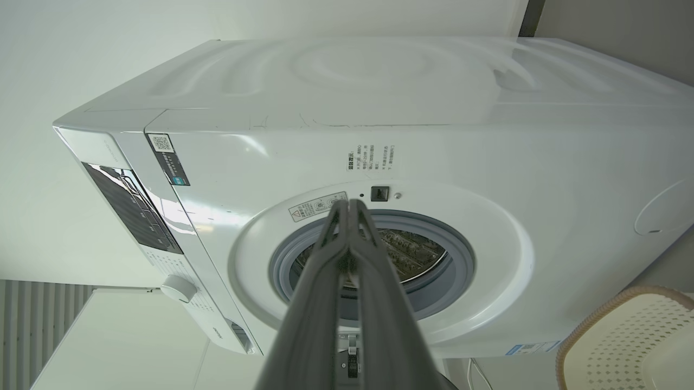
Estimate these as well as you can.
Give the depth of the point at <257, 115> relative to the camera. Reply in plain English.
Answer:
Estimated at 28.8 cm.
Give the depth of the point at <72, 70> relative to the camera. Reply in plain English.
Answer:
Estimated at 62.2 cm.
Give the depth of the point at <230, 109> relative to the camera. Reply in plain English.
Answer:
Estimated at 30.2 cm.
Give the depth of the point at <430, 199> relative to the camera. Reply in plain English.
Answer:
Estimated at 32.0 cm.
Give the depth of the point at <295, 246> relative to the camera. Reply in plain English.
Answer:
Estimated at 37.8 cm.
